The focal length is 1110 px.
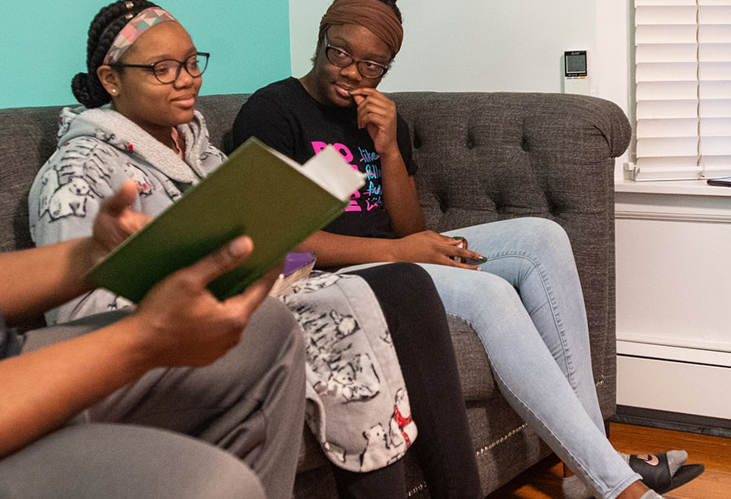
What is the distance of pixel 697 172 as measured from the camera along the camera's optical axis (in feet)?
9.32

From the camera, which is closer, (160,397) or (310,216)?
(310,216)

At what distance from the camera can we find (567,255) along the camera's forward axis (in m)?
2.27

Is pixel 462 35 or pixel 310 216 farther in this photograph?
pixel 462 35

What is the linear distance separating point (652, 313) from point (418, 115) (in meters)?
0.79

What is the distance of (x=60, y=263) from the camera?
54.9 inches

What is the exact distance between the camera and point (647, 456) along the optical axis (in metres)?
2.39

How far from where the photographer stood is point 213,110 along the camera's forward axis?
2467 millimetres

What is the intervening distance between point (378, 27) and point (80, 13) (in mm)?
709

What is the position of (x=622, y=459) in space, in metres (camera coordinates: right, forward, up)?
(0.46, 1.98, -0.37)

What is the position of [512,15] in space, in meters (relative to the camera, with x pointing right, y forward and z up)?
(0.39, 2.92, 0.63)

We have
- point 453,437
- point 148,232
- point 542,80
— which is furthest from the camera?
point 542,80

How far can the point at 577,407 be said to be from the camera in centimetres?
201

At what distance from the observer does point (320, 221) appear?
1.10 metres

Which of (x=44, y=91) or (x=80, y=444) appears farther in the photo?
(x=44, y=91)

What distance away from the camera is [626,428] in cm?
286

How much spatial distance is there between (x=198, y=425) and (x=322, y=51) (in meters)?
1.18

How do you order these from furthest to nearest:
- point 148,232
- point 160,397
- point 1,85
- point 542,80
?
point 542,80 > point 1,85 > point 160,397 > point 148,232

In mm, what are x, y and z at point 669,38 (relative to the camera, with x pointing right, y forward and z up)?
(781, 2803, 543)

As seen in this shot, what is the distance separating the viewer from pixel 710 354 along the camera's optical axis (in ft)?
8.99

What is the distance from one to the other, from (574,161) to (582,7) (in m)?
0.57

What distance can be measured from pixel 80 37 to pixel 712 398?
1.75 m

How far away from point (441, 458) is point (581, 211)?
2.82 ft
